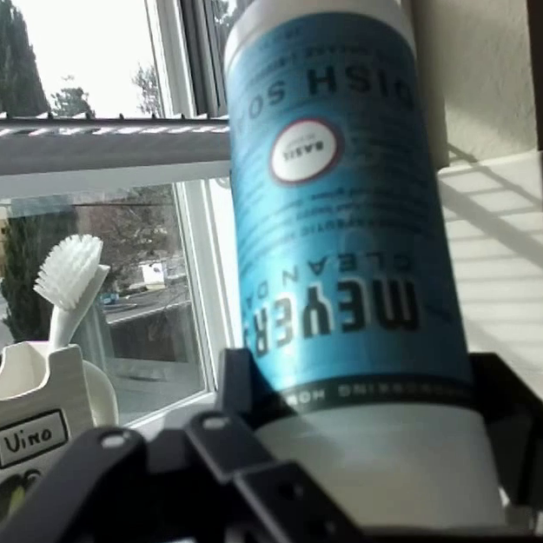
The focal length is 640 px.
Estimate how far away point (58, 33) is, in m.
0.767
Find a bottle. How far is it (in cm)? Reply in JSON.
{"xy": [351, 315], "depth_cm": 13.9}
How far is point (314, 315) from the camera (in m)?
0.141
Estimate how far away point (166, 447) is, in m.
0.123
